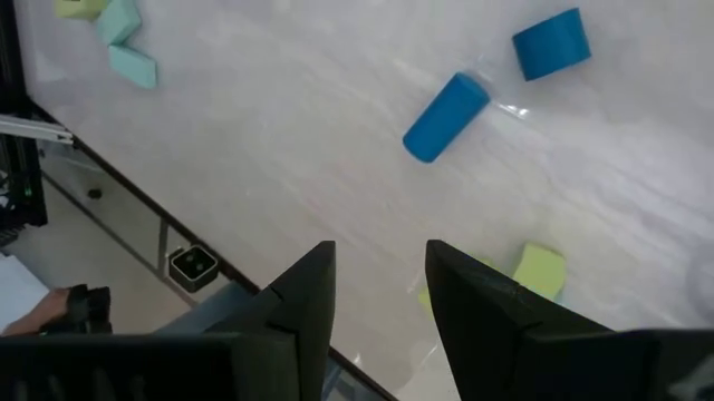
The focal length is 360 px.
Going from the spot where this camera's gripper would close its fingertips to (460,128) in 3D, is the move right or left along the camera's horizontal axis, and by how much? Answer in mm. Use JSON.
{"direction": "right", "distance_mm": 61}

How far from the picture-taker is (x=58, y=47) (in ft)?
1.630

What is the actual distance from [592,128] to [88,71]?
582 millimetres

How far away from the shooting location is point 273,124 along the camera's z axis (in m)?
0.356

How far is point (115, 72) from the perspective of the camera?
454mm

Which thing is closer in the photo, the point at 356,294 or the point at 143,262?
the point at 356,294

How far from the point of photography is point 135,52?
41.4cm

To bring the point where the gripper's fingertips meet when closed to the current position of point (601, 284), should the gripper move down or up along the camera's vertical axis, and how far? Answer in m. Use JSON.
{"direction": "down", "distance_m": 0.044}

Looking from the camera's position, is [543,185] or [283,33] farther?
[283,33]

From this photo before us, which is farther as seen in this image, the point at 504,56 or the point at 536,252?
the point at 536,252

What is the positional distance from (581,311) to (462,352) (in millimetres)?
245

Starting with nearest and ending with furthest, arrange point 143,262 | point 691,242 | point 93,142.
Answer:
1. point 691,242
2. point 93,142
3. point 143,262

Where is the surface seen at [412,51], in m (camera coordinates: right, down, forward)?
(0.042, -0.108, 0.268)

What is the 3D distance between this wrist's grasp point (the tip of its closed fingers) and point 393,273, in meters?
0.248

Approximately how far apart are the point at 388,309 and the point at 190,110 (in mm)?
309

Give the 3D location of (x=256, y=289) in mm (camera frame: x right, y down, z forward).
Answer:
(-128, 117, 467)

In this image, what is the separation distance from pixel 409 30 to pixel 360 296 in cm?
25.6

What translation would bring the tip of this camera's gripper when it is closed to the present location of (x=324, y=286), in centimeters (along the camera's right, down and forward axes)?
(-1.7, 0.1, -3.0)

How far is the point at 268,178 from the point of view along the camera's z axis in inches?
15.26

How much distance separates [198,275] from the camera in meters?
0.446

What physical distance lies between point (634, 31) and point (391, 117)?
0.161 m

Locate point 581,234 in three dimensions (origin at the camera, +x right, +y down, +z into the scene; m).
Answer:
(0.160, 0.026, 0.256)

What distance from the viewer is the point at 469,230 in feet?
0.972

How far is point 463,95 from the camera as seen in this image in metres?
0.241

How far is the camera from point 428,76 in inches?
10.58

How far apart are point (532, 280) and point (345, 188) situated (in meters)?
0.173

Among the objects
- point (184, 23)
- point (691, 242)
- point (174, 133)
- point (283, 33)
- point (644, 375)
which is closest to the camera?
point (644, 375)
